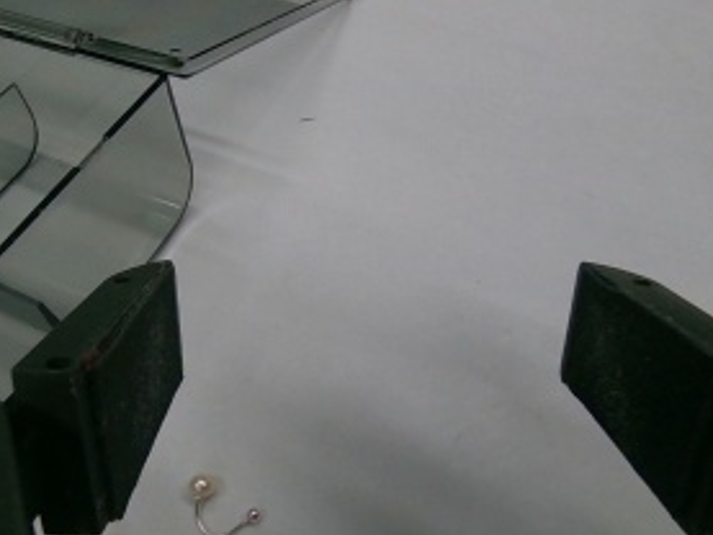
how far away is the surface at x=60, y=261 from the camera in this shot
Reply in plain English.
The range from the camera to the surface at x=60, y=261 is 13.7 cm.
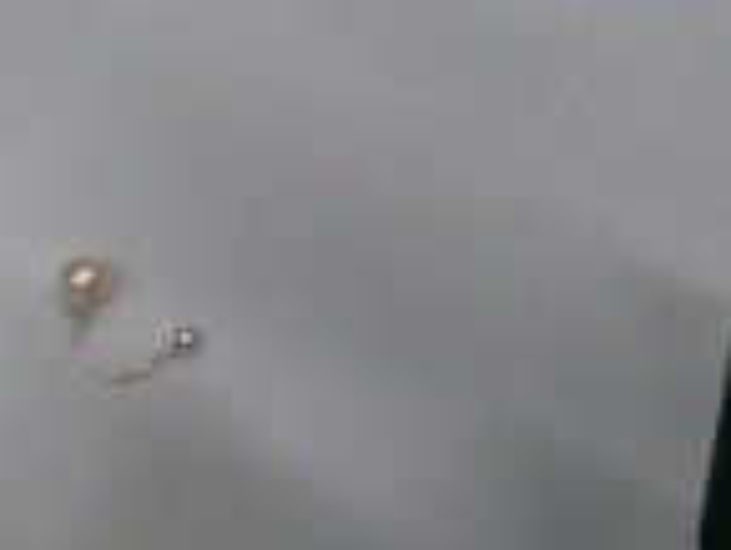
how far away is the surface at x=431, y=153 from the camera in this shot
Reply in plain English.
The range from the camera to the surface at x=431, y=153 is 13.0 cm.
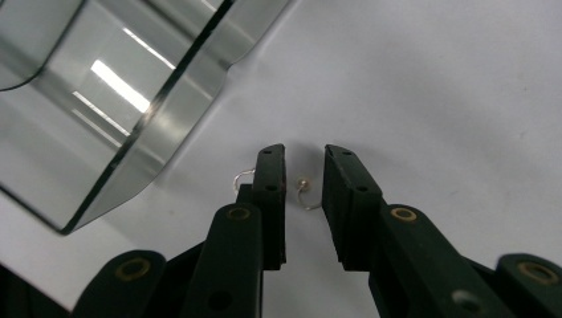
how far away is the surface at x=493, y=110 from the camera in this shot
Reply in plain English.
The range from the camera to the surface at x=493, y=110 is 10.6 cm.
